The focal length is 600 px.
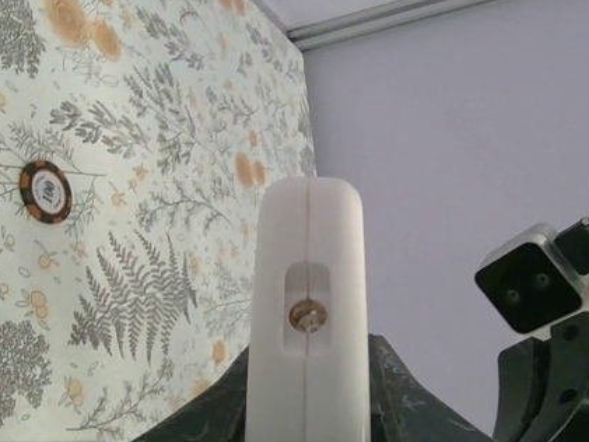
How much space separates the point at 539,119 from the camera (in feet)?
2.67

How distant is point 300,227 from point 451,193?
2.579 feet

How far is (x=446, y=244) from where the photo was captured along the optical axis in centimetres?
83.8

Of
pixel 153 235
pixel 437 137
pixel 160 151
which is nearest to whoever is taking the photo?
pixel 153 235

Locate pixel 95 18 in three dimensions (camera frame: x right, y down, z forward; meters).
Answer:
(-0.145, -0.148, 0.464)

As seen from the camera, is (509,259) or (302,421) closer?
(302,421)

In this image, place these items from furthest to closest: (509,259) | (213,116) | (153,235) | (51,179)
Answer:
(213,116), (153,235), (51,179), (509,259)

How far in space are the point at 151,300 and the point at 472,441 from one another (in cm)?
40.7

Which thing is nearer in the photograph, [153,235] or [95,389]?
[95,389]

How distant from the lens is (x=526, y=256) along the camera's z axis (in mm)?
273

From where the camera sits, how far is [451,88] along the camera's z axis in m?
0.86

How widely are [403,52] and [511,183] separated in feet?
0.83

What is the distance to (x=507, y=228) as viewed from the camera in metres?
0.81

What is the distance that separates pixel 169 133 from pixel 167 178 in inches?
1.67

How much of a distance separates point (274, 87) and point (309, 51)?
0.20 m

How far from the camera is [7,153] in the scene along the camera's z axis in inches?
14.20

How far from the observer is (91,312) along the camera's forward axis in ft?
1.31

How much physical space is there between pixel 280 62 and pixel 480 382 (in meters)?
0.51

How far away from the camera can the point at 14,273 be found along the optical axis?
346mm

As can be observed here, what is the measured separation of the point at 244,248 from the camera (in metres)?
0.62

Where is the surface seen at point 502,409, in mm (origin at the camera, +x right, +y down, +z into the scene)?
(88, 79, 242)

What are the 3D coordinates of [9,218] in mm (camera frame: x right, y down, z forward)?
(-161, 0, 352)
